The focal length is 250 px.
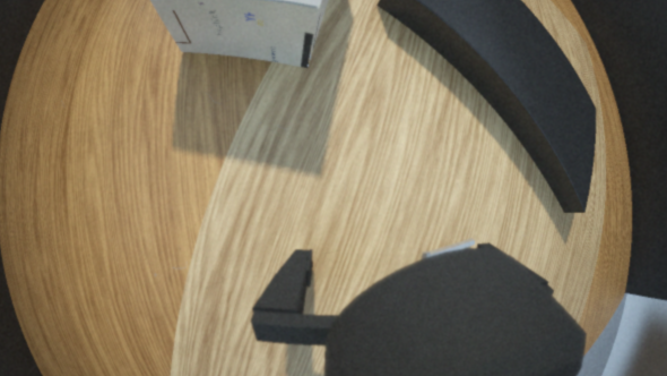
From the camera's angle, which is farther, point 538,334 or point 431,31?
point 431,31

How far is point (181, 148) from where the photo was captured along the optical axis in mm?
117

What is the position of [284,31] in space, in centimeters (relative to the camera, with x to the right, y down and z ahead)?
(-2.3, -7.4, 9.9)

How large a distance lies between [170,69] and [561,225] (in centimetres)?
35.1

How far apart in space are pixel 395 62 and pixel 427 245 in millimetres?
117

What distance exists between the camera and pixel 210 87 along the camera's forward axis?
0.400 feet

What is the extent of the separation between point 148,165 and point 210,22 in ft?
0.279

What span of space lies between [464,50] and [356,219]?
0.439 feet

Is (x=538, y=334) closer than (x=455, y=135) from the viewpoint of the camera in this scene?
Yes

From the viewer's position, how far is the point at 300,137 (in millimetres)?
129

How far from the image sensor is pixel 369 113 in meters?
0.137

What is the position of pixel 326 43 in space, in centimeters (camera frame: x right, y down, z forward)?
(-0.5, -9.0, 13.6)

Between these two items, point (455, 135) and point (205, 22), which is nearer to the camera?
point (205, 22)

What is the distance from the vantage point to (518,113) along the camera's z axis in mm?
140

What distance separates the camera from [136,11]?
0.369ft

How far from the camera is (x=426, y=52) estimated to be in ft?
0.489

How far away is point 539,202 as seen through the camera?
0.532ft
